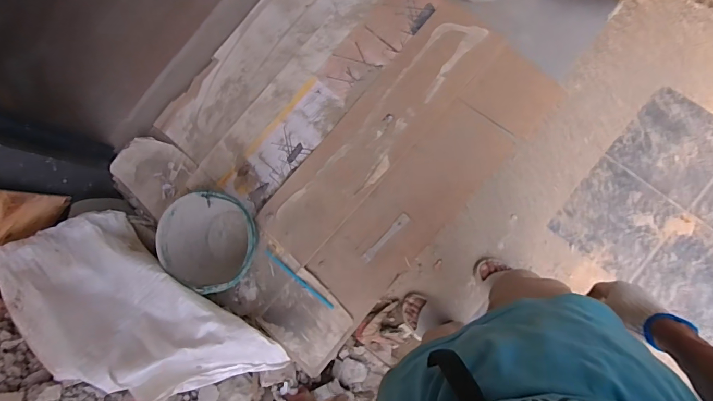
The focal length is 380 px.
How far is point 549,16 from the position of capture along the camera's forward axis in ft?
3.713

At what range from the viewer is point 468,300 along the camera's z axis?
1.199m

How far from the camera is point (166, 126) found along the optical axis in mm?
1184

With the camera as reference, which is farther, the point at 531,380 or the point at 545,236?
the point at 545,236

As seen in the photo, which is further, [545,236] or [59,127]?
[545,236]

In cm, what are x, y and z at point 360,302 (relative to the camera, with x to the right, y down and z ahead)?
(1.1, 28.8, 109.8)

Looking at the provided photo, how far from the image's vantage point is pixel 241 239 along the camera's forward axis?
3.833 ft

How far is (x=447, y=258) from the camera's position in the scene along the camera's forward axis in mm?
1233

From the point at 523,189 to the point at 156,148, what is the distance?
3.779 feet

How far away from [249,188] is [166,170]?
275mm

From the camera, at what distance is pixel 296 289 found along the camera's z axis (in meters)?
1.110

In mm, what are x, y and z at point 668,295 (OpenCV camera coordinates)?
(926, 283, 1174)

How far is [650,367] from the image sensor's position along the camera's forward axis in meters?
0.388

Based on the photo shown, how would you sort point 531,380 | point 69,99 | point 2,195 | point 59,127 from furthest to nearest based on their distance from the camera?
point 69,99
point 59,127
point 2,195
point 531,380

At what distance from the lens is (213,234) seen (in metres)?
1.121

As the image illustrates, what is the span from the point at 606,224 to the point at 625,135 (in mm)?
285

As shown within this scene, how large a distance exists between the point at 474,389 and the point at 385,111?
877mm

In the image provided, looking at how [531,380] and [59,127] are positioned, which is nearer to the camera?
[531,380]

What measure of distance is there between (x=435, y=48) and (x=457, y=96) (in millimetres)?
157

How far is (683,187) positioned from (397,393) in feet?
3.876

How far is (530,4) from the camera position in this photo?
1109mm

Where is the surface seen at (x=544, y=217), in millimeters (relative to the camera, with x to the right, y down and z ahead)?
(591, 52, 1231)

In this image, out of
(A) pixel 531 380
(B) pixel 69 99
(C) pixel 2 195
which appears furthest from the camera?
(B) pixel 69 99
